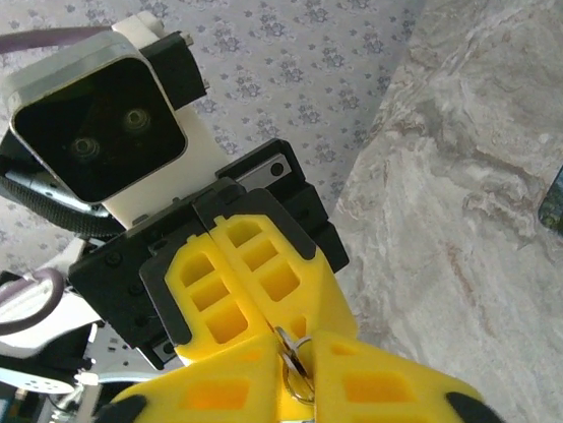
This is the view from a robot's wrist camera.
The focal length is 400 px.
<question>Out of the surface at (330,248) and the surface at (549,381), which one is the farther away?</question>
<answer>The surface at (549,381).</answer>
<question>is the surface at (259,175) behind the surface at (166,19) depth-wise
True or false?</question>
<answer>False.</answer>
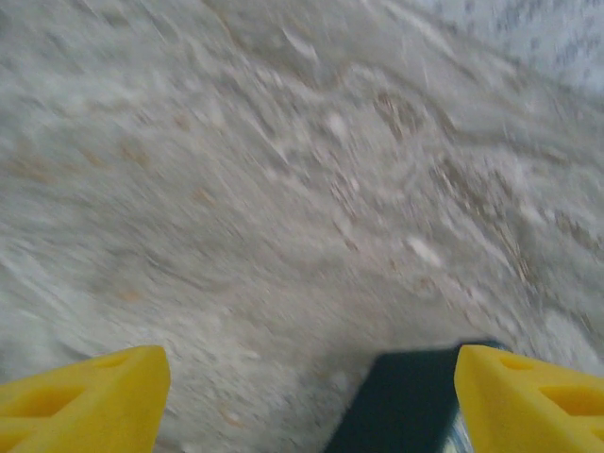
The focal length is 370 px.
<question>Out of the surface at (383,210) and the surface at (61,177), which one is the farther away?</question>
<answer>The surface at (383,210).</answer>
<question>is the surface at (198,226) behind the surface at (523,115) depth-wise
True or false?</question>
<answer>False.</answer>
